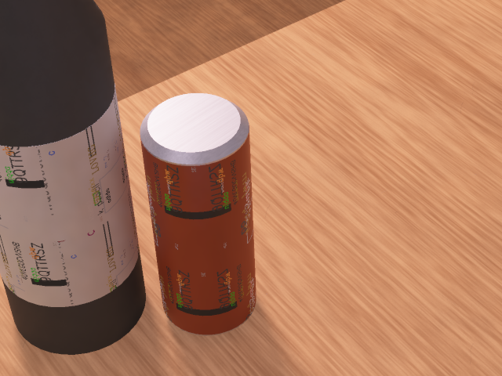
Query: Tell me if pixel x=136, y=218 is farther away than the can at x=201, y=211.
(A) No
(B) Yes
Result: (B) Yes
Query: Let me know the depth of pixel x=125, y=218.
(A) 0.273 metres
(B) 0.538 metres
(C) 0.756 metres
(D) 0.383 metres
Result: (B) 0.538 metres
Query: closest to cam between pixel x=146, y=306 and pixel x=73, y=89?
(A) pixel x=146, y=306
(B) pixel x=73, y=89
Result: (B) pixel x=73, y=89
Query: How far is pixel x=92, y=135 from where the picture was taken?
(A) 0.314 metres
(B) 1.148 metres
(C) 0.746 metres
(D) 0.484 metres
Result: (D) 0.484 metres
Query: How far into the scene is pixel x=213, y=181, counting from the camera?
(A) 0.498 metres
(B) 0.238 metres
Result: (A) 0.498 metres
